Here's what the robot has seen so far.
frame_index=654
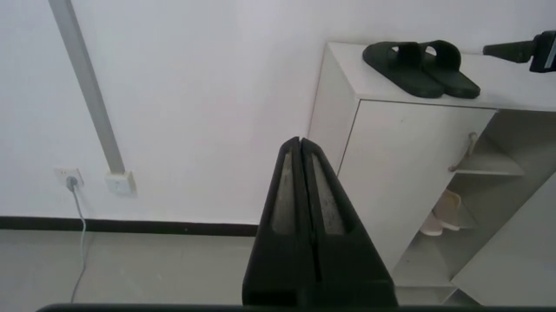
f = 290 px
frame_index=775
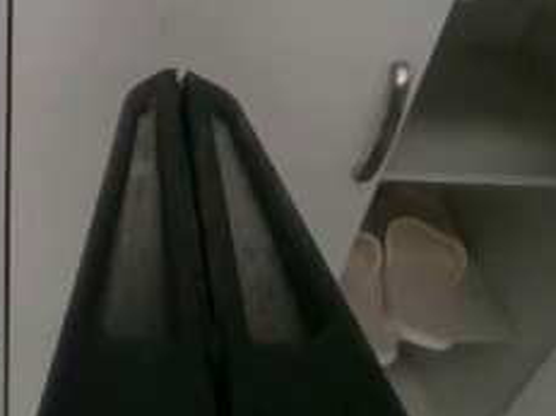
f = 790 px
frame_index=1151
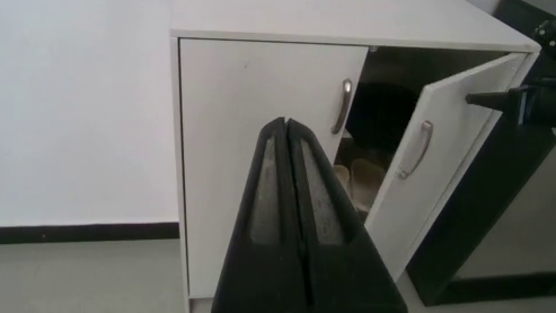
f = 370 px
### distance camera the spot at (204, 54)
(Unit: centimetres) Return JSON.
{"estimate_cm": 32.9}

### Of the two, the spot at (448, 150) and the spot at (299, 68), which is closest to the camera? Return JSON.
{"estimate": "spot at (299, 68)"}

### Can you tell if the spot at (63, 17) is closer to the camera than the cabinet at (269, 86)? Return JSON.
{"estimate": false}

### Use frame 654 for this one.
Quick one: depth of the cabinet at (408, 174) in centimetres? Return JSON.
{"estimate_cm": 42.4}

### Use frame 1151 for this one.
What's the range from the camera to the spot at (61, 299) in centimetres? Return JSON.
{"estimate_cm": 68.7}

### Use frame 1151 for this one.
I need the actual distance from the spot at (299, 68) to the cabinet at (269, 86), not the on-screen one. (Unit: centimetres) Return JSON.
{"estimate_cm": 3.4}

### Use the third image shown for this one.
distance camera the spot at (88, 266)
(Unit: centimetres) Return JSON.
{"estimate_cm": 73.4}

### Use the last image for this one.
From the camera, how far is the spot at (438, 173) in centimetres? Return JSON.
{"estimate_cm": 48.3}

